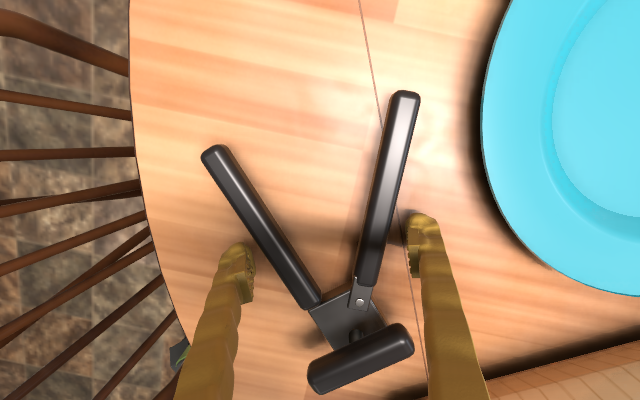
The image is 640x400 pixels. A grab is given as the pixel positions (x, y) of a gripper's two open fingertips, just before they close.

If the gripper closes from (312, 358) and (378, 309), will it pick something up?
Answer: No

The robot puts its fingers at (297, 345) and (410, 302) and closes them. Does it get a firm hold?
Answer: Yes

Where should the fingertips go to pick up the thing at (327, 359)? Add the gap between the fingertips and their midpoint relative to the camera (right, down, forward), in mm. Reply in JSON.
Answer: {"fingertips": [[304, 360], [417, 310]], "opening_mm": 87, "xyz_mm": [27, 93, 181]}

